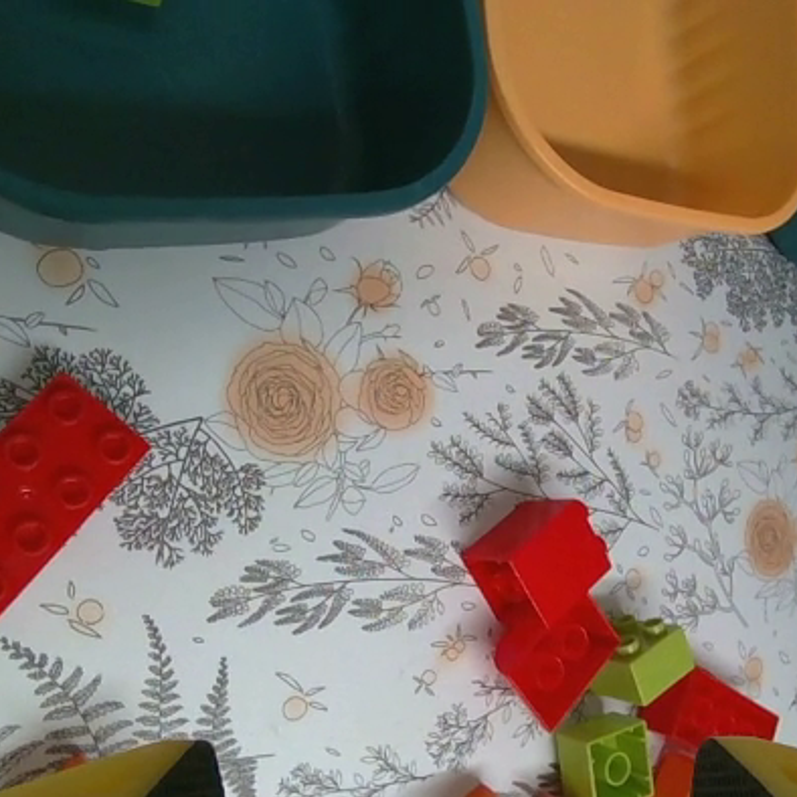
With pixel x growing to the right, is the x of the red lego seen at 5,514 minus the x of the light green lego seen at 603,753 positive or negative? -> negative
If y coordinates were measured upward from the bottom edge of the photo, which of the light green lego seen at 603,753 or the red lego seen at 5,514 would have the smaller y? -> the light green lego
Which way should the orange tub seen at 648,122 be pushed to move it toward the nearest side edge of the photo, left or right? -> right
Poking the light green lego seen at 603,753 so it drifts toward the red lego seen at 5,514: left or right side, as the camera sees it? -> right
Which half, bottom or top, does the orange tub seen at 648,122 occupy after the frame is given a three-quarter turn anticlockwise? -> bottom
